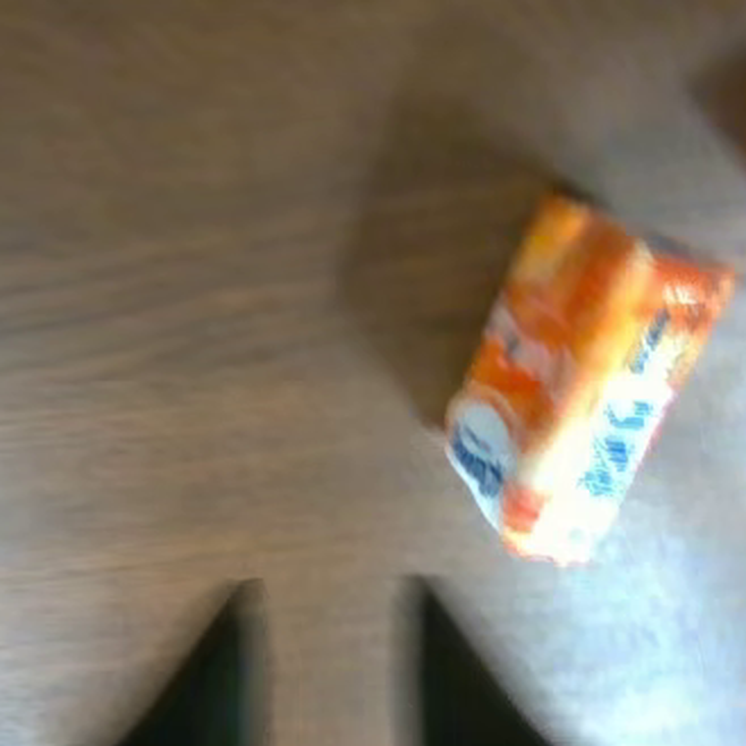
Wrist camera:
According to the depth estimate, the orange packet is fifteen centimetres from the camera.
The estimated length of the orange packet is seven centimetres.
